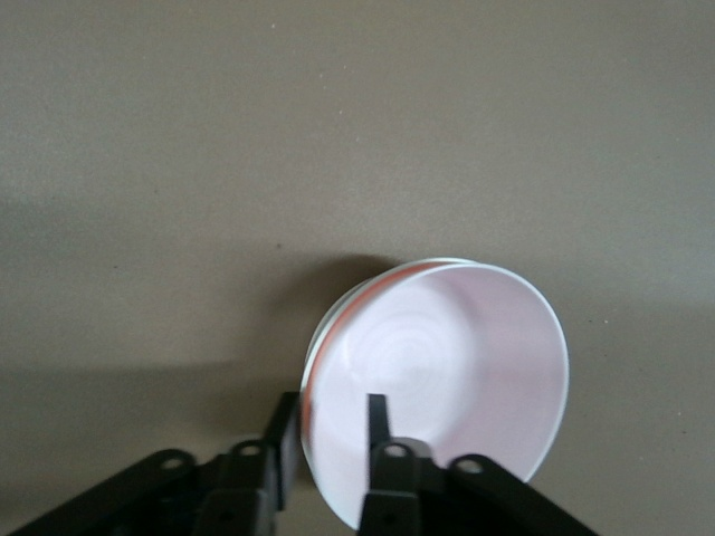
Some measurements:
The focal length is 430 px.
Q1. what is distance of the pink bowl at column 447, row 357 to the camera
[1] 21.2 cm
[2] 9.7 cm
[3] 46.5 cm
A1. [1]

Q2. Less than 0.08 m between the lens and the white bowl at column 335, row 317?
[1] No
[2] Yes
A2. [1]

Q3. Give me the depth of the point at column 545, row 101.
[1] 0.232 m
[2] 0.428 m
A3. [1]

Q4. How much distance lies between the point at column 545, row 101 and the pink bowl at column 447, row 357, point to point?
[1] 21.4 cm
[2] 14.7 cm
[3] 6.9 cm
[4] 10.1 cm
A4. [2]

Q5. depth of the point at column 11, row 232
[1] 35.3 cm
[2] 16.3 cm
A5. [2]

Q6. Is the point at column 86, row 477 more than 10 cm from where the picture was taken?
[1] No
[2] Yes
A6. [2]

